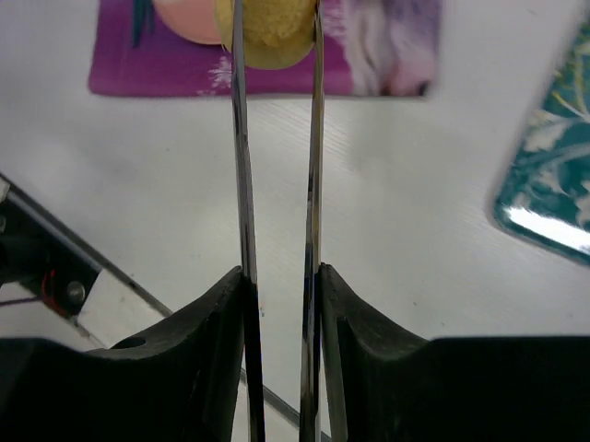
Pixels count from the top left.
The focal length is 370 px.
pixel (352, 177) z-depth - 36.8 cm.
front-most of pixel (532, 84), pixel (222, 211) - Pixel (532, 84).
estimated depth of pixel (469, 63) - 33.2 cm.
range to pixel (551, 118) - 30.9 cm.
